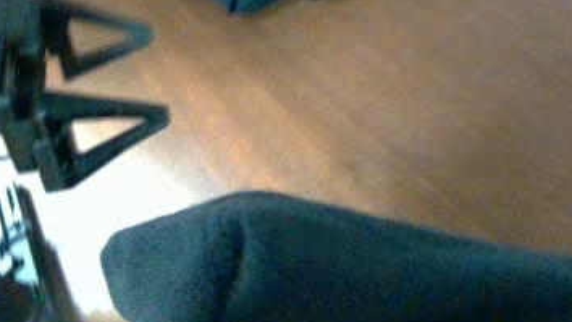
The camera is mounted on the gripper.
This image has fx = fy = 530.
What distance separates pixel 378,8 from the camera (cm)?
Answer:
55.7 centimeters
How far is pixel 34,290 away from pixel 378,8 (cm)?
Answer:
46.0 centimeters
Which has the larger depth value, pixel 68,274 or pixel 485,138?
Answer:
Pixel 68,274
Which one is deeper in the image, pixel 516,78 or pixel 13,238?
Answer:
Pixel 13,238
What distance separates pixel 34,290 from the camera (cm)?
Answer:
51.3 centimeters
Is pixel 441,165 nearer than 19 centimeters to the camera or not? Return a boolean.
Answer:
False
